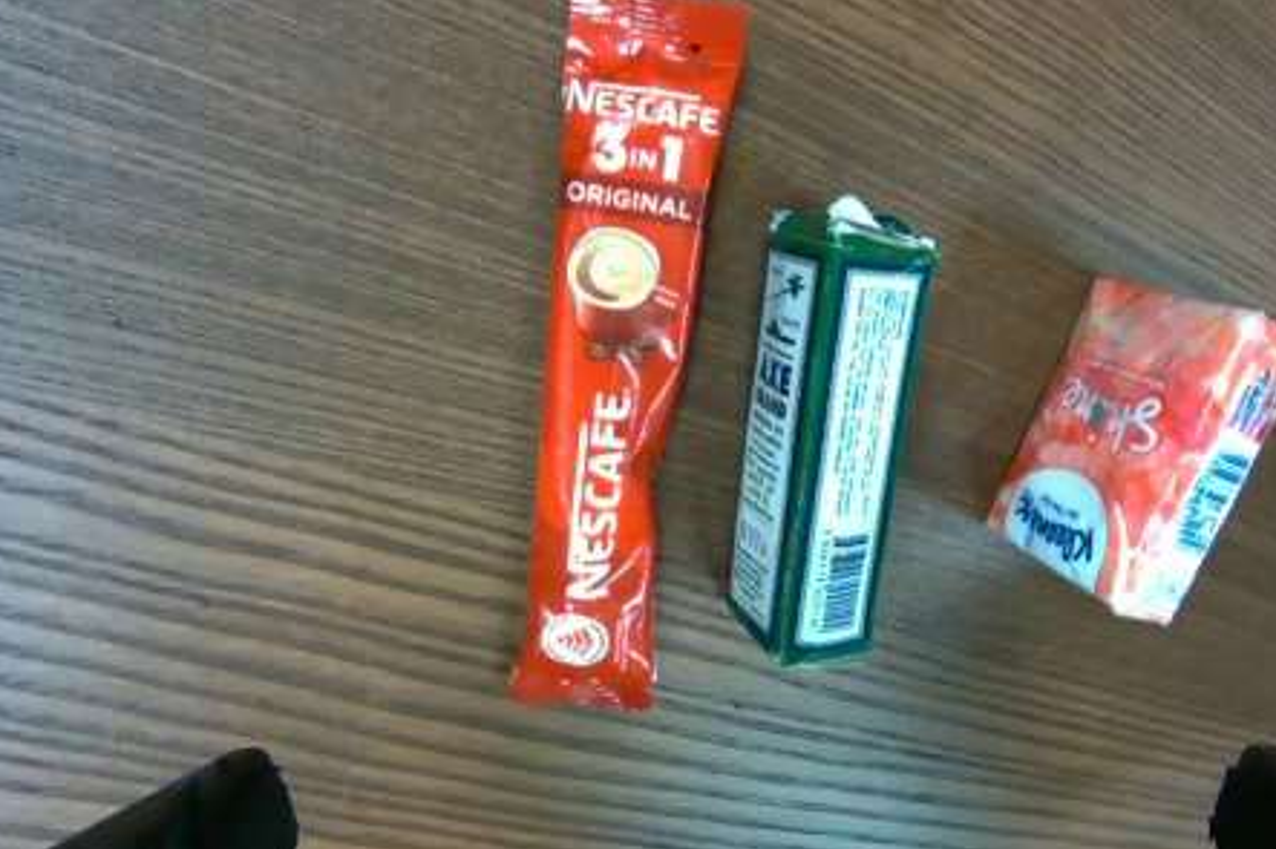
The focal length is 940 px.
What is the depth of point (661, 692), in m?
0.24
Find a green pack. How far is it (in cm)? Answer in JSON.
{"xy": [851, 266], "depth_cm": 18.1}
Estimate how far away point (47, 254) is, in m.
0.16
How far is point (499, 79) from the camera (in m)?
0.18
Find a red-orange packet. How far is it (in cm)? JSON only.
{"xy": [652, 44], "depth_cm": 17.8}
